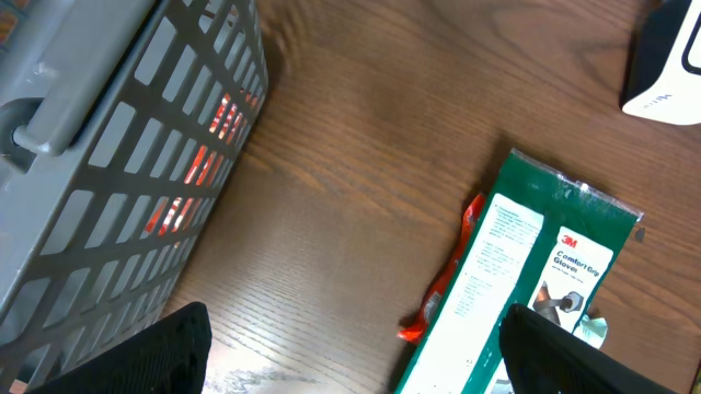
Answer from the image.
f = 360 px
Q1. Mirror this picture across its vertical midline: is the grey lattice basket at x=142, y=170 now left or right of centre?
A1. right

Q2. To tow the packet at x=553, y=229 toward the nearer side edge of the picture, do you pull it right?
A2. yes

